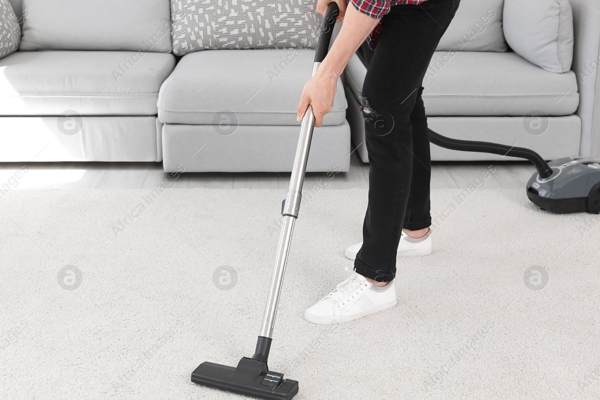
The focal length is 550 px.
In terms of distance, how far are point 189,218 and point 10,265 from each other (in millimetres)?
579

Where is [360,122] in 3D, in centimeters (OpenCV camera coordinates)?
(26, -33, 238)

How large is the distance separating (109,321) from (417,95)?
37.8 inches

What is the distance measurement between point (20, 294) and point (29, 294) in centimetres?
2

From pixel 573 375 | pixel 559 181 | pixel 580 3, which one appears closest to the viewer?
pixel 573 375

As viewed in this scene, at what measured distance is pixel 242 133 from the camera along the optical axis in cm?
221

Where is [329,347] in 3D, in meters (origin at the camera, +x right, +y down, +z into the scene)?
(0.07, 0.35, 1.30)

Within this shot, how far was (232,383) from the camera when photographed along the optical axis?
3.69 ft

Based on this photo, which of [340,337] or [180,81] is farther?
[180,81]

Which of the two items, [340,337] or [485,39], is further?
[485,39]

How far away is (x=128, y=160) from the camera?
2329 mm

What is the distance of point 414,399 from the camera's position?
3.71ft

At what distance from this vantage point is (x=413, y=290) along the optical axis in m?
1.54

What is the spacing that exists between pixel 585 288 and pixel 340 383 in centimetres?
82

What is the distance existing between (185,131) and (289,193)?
1.16m

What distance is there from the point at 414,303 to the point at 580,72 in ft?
4.93

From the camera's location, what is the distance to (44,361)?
1233mm

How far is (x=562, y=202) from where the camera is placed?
1981mm

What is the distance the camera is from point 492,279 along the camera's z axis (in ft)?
5.23

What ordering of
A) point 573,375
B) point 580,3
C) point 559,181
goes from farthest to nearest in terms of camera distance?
1. point 580,3
2. point 559,181
3. point 573,375

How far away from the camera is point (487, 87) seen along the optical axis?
229cm

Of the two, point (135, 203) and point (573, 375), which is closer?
point (573, 375)

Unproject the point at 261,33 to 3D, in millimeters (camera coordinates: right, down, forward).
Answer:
(-182, -786, 2619)
